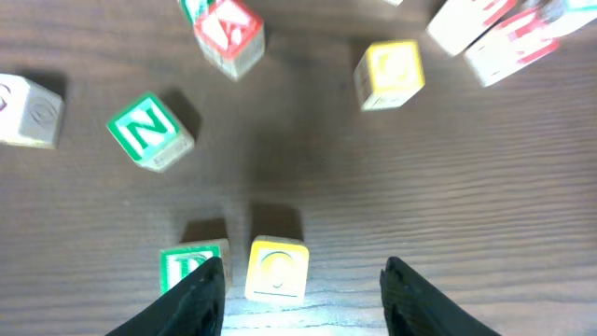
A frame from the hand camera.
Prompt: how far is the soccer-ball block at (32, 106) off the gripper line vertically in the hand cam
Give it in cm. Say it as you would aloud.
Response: Up three centimetres.

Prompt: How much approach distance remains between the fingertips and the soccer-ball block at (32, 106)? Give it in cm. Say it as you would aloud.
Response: Nine centimetres.

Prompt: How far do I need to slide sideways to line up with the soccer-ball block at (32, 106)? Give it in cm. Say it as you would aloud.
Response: Left fifteen centimetres.

